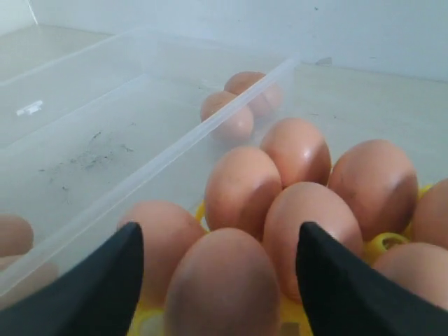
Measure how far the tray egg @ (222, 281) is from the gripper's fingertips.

0.013 m

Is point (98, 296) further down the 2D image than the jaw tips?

yes

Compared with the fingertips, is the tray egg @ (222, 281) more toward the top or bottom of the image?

bottom

